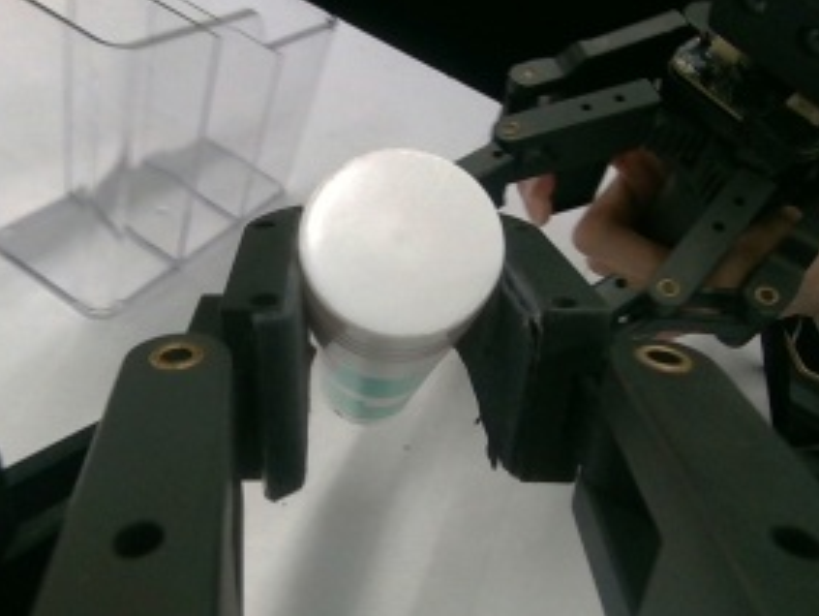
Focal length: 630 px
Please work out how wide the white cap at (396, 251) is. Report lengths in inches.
1.2 in
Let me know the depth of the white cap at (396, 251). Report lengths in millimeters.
93 mm
